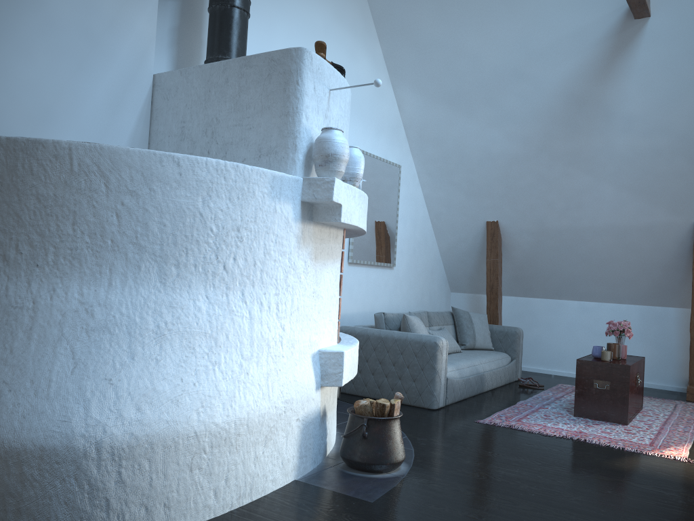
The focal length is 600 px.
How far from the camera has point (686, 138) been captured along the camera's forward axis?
5718 millimetres

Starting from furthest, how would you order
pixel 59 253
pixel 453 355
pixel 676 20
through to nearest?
1. pixel 453 355
2. pixel 676 20
3. pixel 59 253

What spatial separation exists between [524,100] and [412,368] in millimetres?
3066

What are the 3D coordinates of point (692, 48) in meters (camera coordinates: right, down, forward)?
(3.01, -1.84, 5.23)

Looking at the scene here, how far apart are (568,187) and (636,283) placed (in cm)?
145

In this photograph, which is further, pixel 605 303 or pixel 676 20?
pixel 605 303

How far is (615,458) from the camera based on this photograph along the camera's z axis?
12.8 ft

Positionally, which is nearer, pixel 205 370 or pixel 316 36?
pixel 205 370

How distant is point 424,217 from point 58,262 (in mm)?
5569

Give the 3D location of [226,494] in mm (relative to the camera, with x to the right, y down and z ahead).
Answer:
(-535, 1035, 2656)

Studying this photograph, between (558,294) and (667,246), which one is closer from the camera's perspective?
(667,246)

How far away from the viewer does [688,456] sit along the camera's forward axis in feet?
13.3

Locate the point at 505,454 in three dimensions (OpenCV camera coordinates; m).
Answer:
(1.02, 1.24, 3.86)

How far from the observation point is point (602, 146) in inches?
242

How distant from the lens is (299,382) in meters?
3.18

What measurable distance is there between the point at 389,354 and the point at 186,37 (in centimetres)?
302

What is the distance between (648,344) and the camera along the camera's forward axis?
7.05 metres

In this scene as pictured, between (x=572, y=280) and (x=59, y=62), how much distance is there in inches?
239

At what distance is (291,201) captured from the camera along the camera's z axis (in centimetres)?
317

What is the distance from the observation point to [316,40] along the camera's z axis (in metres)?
5.62

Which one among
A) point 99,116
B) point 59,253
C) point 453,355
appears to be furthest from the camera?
point 453,355

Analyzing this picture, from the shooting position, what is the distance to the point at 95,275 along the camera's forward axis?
8.56 feet

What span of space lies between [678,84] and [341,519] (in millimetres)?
4962
